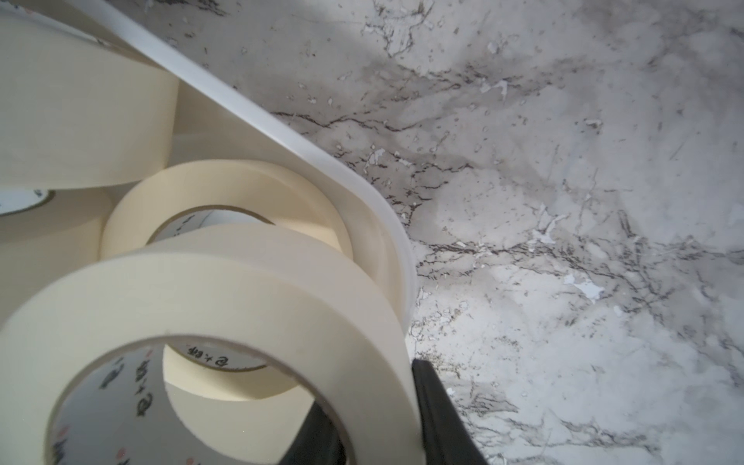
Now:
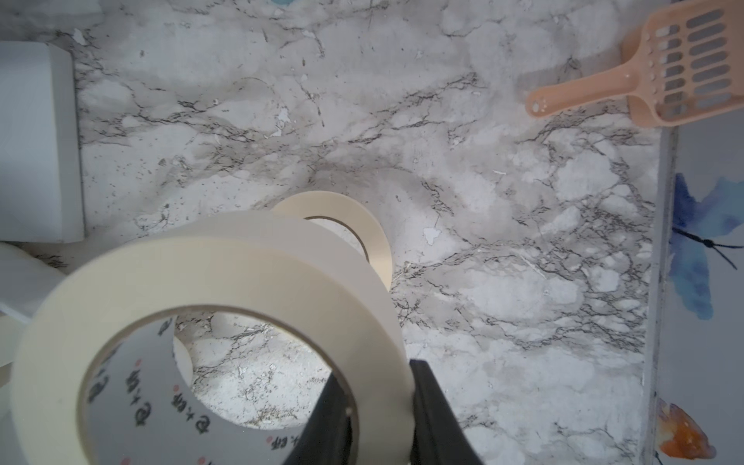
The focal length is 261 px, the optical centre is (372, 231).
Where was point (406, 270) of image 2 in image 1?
[683, 246]
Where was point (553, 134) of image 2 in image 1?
out of view
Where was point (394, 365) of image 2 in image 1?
moved
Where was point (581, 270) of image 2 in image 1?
out of view
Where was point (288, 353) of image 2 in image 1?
[491, 297]
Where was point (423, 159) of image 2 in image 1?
out of view
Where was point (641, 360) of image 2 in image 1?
out of view
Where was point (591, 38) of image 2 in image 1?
out of view
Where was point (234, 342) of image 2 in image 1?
[430, 256]
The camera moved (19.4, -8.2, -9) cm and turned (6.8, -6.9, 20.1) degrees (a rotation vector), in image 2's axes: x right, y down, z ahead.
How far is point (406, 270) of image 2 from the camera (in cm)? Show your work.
Match in image 1: (683, 246)
Lens distortion: small
Without the rotation = (683, 246) rotated by (-6.8, 6.9, -20.1) degrees = (756, 150)
Disparity in x = 756 - 406 = 350 px
Pixels from centre = 756 - 372 = 384 px
Depth = (focal length * move right - pixels from centre * move ahead) / disparity = (261 * 19.4 - 384 * (-9)) / 350 = (5063.4 - (-3456)) / 350 = 8519.4 / 350 = 24.3 cm
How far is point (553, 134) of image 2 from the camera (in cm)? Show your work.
Match in image 1: out of view, so can't triangulate
Estimated depth ~ 23.4 cm
